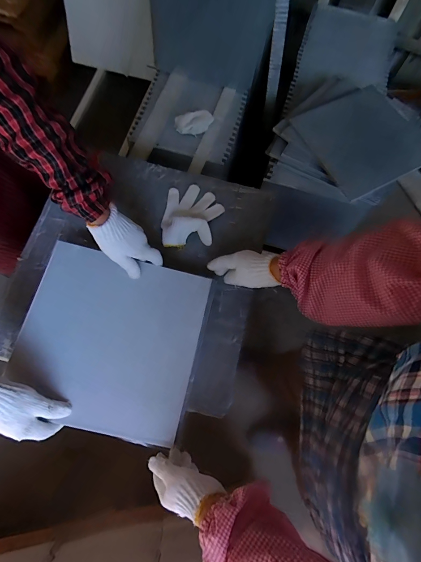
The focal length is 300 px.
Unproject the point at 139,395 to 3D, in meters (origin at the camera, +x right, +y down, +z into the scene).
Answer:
(-0.128, 0.207, 0.535)

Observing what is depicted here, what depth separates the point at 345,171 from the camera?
34.10 inches

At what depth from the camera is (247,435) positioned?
1.091 meters

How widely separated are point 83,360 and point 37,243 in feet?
0.986

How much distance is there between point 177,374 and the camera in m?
0.556

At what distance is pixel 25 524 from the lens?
1.178 m

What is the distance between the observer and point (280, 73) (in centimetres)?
96.2

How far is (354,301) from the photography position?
39.2 cm

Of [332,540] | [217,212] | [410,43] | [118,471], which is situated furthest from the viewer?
[410,43]

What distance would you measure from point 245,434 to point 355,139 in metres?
1.046

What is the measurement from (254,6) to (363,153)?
0.522 m

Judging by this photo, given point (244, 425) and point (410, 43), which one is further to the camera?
point (410, 43)

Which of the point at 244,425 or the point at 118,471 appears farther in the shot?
the point at 118,471

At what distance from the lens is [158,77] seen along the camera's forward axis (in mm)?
1069

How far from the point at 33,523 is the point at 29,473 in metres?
0.179

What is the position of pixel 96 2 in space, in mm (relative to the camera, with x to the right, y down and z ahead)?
(-536, -1317, 1399)

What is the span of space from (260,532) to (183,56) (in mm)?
1233

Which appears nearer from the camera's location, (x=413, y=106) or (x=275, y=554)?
(x=275, y=554)

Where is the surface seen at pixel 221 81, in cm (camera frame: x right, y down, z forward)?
(3.9, -68.4, 101.8)

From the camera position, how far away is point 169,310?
57.2cm

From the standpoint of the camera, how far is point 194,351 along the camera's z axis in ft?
1.857

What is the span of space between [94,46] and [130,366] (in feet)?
5.618

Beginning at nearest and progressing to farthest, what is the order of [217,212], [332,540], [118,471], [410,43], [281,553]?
[281,553] < [332,540] < [217,212] < [118,471] < [410,43]
